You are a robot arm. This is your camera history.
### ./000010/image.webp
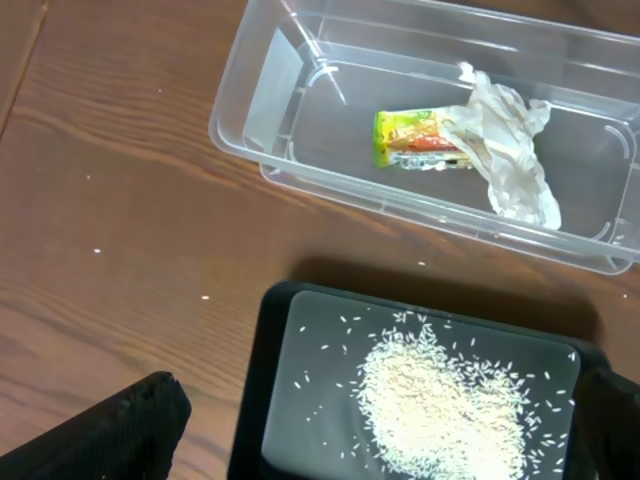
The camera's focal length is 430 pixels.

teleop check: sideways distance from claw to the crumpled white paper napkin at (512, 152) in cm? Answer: right by 10.0
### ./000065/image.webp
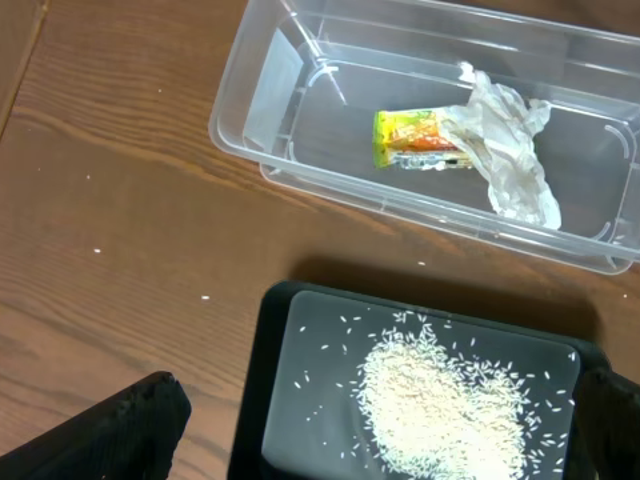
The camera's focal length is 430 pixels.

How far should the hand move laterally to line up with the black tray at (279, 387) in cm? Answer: left by 8.5
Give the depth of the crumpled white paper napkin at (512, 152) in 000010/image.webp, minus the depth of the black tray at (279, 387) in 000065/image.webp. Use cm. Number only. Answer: -7.1
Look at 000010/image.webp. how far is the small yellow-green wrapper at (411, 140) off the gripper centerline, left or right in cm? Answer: right by 3.0
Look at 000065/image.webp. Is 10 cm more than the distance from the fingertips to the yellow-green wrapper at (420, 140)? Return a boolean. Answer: False
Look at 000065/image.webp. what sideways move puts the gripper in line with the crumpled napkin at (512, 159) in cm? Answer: right by 10.2
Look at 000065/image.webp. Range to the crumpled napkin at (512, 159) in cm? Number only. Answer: 32.0
